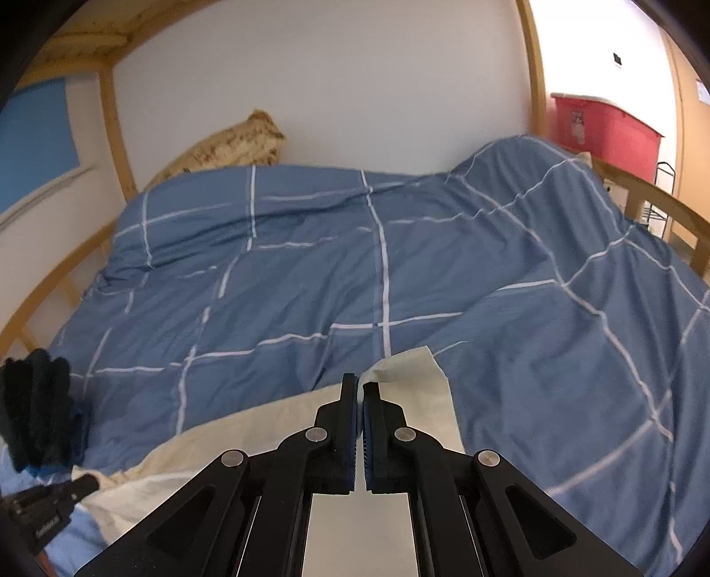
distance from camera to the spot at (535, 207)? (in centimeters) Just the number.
53.1
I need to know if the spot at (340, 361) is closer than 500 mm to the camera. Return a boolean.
True
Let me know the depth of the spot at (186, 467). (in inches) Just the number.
8.6
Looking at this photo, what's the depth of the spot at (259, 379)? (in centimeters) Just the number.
33.2
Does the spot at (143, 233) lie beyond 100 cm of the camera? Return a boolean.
False
